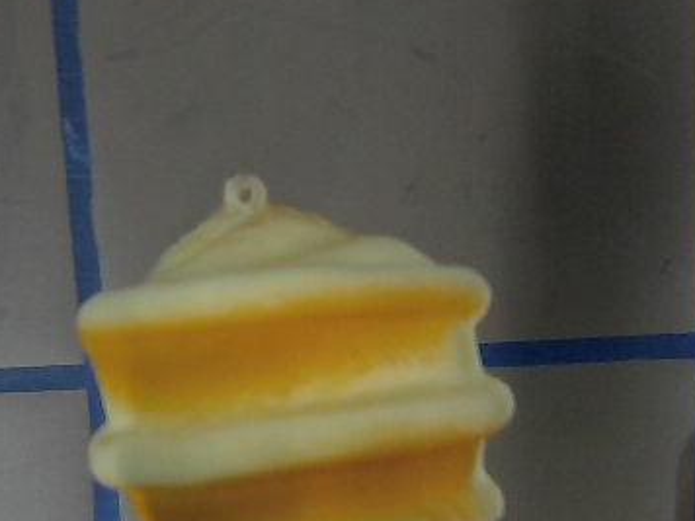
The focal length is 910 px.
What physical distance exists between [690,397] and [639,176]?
0.293 feet

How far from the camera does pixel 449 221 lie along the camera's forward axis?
35.4 centimetres

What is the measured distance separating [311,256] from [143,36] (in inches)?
9.39

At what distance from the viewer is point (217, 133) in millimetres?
341

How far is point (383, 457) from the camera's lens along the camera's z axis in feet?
0.381

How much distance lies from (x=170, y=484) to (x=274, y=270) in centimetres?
3.0

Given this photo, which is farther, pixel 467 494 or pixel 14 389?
pixel 14 389

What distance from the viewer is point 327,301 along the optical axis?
115 millimetres

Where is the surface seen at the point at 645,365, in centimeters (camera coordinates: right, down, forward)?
(11.5, 4.2, 36.8)

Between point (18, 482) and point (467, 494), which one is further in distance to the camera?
point (18, 482)

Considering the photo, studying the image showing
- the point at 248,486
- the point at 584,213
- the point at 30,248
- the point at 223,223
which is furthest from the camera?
the point at 584,213

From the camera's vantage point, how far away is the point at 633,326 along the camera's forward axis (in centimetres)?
36.5

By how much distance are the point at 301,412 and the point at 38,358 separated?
0.835 ft

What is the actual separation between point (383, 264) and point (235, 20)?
0.239 metres

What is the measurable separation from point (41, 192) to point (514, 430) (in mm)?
205

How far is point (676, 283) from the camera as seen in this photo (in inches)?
14.39

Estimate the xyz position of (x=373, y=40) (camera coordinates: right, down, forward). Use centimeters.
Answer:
(0.9, -8.1, 34.4)

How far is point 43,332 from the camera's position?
341mm

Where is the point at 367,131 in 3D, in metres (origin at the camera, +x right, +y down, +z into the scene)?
(0.007, -0.048, 0.347)

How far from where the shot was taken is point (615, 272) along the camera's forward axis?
0.363m

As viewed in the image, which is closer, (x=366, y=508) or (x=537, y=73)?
(x=366, y=508)

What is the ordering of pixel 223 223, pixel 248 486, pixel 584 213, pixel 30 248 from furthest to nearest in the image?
pixel 584 213
pixel 30 248
pixel 223 223
pixel 248 486

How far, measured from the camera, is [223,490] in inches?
4.44
